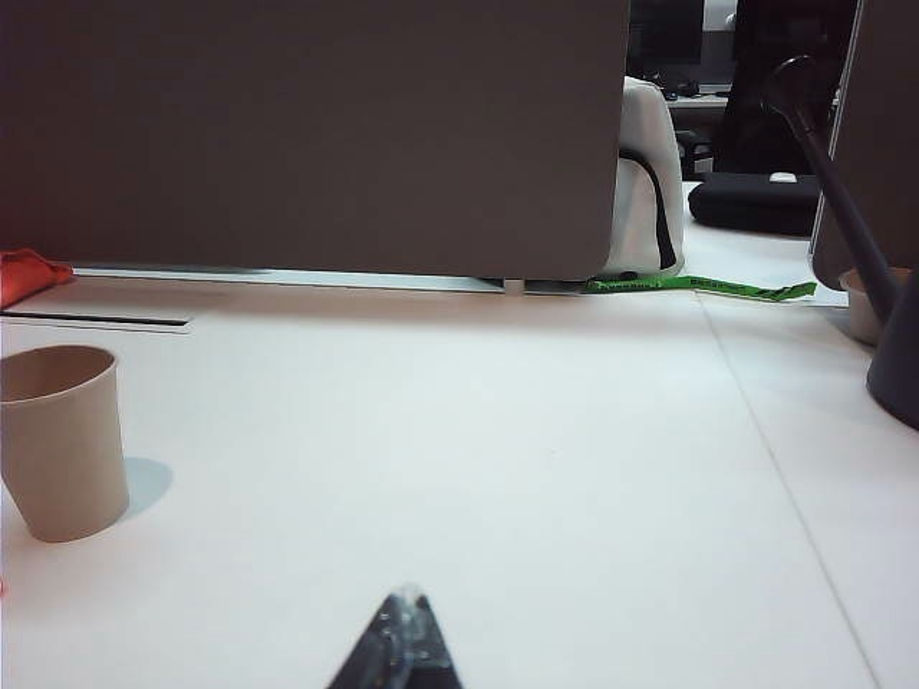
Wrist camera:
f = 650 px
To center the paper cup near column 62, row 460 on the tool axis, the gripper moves 20.8cm to the left and 15.0cm down.
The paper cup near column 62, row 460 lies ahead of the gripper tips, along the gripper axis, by 19.4cm.
